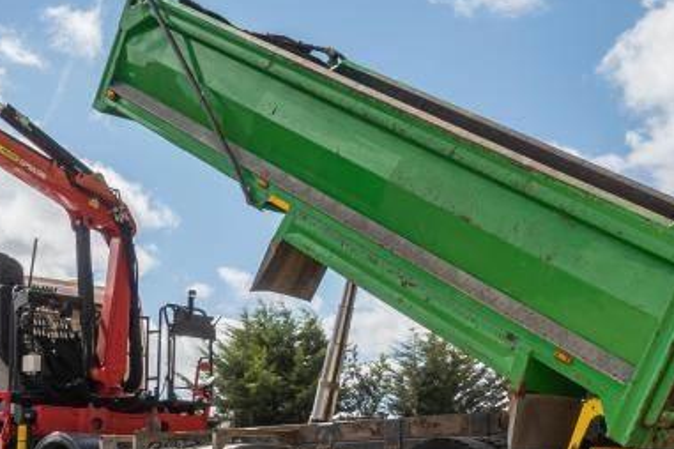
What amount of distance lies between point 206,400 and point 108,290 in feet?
5.47

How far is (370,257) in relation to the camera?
905 cm

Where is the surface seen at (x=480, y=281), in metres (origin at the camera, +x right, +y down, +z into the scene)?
(0.94, 0.38, 8.29)

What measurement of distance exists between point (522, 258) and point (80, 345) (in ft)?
23.1

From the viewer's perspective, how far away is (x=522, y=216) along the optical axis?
26.3 ft

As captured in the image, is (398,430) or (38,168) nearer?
(398,430)

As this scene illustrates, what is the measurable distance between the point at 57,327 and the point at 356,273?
5.43 m

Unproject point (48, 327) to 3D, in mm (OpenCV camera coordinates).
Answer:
(-3140, 1123, 13362)

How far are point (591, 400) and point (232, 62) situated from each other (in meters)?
4.21

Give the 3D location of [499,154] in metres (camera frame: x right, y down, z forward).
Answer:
(1.04, -0.45, 8.14)

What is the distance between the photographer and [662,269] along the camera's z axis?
23.7 feet

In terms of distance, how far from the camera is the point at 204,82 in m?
10.4

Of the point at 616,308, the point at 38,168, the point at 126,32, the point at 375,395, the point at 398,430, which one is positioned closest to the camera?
the point at 616,308

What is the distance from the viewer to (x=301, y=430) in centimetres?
1018

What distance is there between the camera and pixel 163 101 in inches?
427

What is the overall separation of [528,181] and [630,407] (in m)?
1.57

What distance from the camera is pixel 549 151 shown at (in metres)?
9.49

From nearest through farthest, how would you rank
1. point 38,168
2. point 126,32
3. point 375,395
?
point 126,32
point 38,168
point 375,395

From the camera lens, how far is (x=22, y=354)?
13037 mm

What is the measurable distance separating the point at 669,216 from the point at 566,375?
1.50 m

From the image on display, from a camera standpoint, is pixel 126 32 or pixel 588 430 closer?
pixel 588 430

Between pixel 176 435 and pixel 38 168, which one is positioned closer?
pixel 176 435

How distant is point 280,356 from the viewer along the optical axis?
108ft
